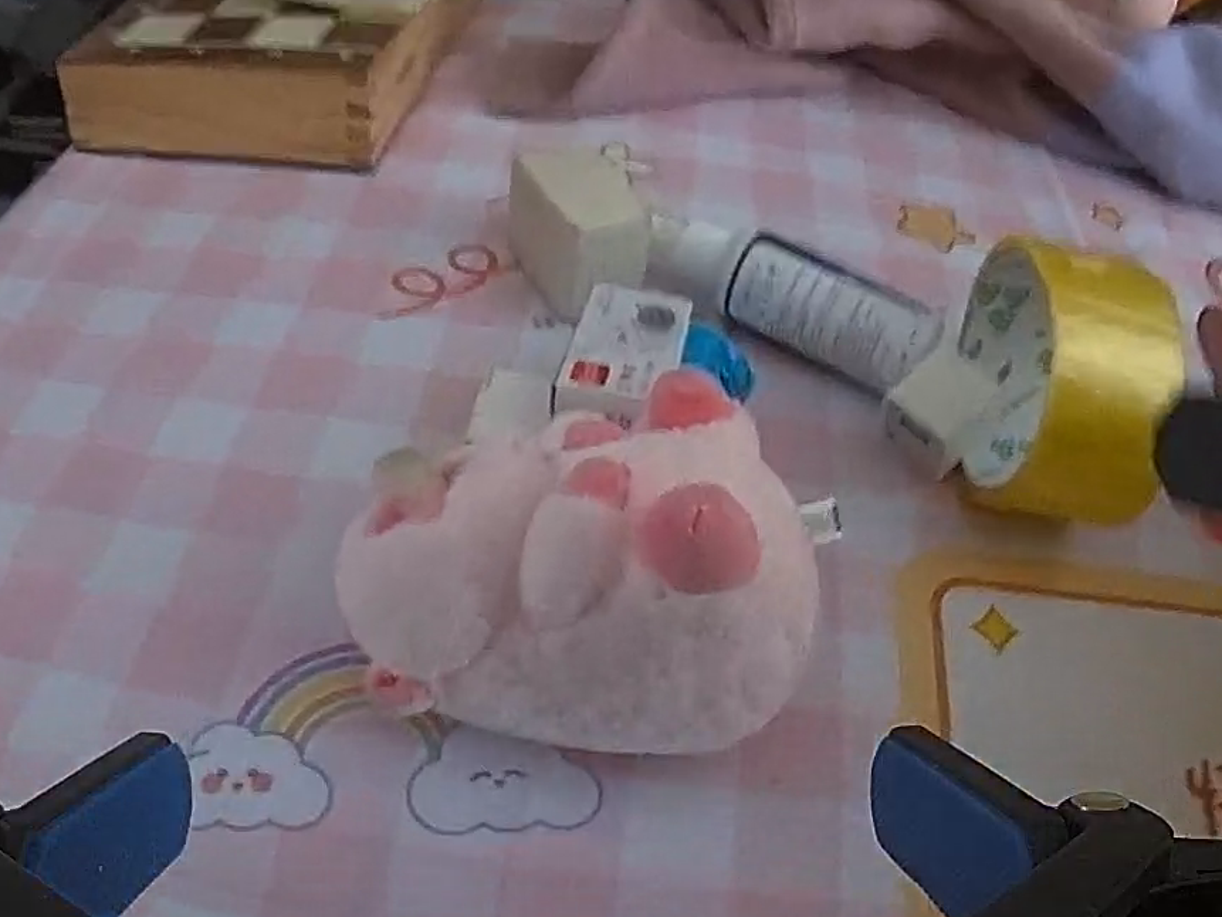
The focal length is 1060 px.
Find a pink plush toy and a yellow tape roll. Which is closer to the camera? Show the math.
Pink plush toy: at (591, 584), depth ≈ 20.9 cm
Yellow tape roll: at (1072, 334), depth ≈ 25.6 cm
Compare the depths: 20.9 < 25.6
Closer to the camera: pink plush toy
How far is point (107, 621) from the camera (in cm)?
27.4
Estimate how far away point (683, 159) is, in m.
0.45
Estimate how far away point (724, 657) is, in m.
0.21
